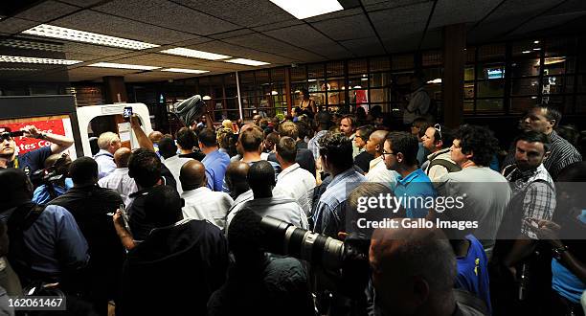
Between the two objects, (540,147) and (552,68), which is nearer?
(540,147)

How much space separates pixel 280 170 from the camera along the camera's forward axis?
2.77 metres

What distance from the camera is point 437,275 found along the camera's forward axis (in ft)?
2.52

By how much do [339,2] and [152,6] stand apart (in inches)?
66.6

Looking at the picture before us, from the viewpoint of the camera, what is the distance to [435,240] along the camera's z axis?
801 mm

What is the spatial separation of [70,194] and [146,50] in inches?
124

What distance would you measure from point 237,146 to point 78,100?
781 cm

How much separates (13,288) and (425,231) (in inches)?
66.3

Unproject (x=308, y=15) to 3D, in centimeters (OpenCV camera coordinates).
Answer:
(17, -155, 304)

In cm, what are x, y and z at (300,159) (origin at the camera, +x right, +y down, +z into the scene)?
(8, 2, 300)

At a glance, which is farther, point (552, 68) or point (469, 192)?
point (552, 68)

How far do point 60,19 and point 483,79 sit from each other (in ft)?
23.5

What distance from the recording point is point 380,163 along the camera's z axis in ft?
7.76

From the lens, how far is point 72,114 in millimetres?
2975

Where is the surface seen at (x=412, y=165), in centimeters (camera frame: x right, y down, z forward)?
(84, 5, 197)

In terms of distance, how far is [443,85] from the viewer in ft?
13.5

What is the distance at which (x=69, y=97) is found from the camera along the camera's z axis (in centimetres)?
294

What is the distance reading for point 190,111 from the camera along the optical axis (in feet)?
12.8

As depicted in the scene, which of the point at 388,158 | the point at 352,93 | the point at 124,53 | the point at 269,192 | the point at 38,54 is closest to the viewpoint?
the point at 269,192

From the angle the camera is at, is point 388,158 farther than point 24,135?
No

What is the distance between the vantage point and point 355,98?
7402mm

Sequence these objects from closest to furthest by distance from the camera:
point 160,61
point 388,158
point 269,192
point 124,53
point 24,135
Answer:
point 269,192
point 388,158
point 24,135
point 124,53
point 160,61

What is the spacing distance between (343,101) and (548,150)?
560cm
